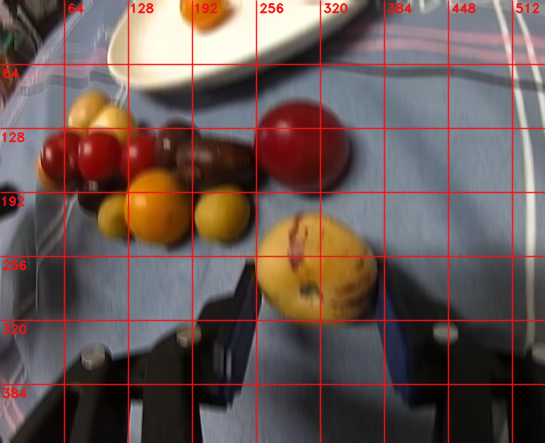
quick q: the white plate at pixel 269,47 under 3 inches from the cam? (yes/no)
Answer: No
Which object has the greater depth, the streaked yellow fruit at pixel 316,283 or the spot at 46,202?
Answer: The spot at 46,202
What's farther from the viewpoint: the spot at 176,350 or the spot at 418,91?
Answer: The spot at 418,91
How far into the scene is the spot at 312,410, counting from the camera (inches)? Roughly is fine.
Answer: 5 inches
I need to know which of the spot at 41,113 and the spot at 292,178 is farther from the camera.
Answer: The spot at 41,113
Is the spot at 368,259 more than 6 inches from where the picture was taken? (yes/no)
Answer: No
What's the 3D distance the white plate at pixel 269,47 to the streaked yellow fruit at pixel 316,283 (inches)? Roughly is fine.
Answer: 5 inches
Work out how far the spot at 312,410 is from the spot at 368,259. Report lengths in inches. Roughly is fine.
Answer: 3 inches
